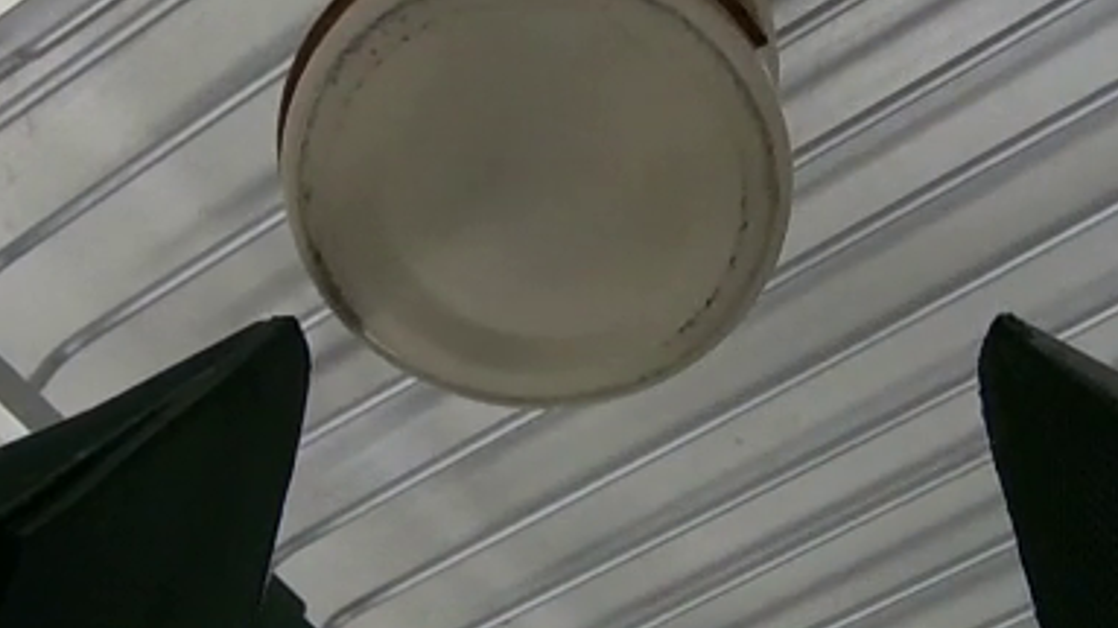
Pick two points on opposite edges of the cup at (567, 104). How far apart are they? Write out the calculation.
Physical size ~ 6.1 cm
Opposite edges: (279, 142), (777, 77)
Size in pixels = sqrt((777 - 279)**2 + (142 - 77)**2) = 502 px
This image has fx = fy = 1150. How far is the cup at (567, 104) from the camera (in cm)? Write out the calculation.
Depth = focal length * physical size / size in pixels = 1150 * 6.1 / 502 = 14.0 cm
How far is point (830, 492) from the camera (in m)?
0.328
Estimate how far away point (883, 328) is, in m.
0.305
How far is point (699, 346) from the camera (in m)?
0.152
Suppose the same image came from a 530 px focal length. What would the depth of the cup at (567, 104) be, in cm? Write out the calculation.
Depth = focal length * physical size / size in pixels = 530 * 6.1 / 502 = 6.4 cm
